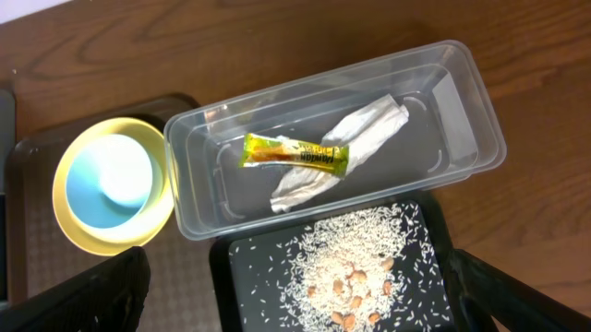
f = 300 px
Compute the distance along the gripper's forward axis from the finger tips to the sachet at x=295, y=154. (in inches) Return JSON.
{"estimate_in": 10.5}
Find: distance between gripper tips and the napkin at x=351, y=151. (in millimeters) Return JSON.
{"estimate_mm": 277}
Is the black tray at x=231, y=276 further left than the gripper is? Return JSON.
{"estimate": true}
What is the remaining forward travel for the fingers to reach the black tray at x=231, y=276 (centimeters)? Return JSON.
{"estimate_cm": 21.4}
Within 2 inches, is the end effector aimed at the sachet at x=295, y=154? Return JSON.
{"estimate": false}
